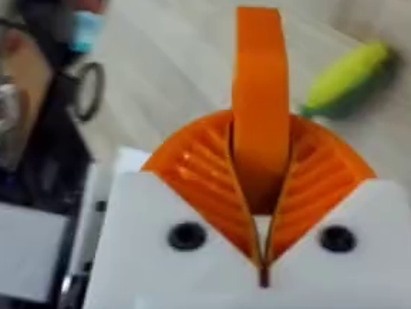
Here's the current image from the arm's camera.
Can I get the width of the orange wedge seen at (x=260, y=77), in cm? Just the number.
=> 1.7
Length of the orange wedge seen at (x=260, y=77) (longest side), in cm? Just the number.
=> 6.9
